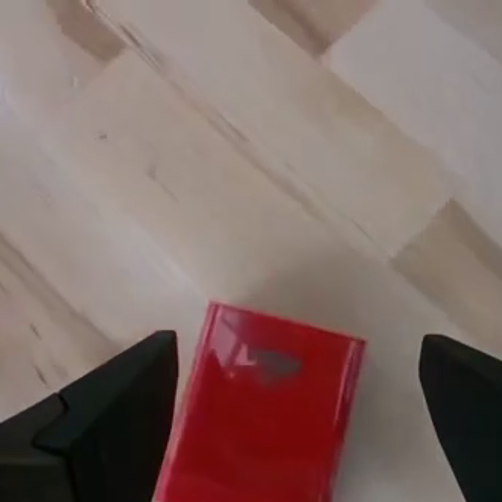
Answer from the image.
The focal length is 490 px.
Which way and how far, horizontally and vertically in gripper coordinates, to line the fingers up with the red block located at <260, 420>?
left 0.9 centimeters / down 2.4 centimeters
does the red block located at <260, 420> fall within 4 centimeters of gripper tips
yes
